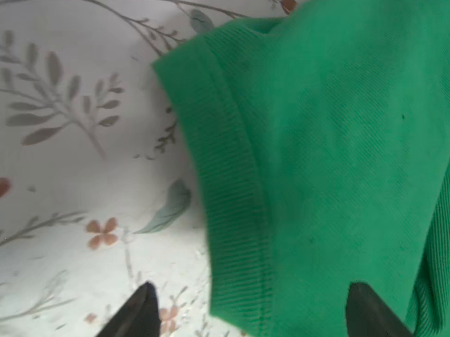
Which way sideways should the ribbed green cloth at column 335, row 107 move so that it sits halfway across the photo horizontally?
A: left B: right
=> A
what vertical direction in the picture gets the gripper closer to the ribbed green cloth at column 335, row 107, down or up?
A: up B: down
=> A
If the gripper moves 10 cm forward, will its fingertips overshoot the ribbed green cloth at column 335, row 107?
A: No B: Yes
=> B
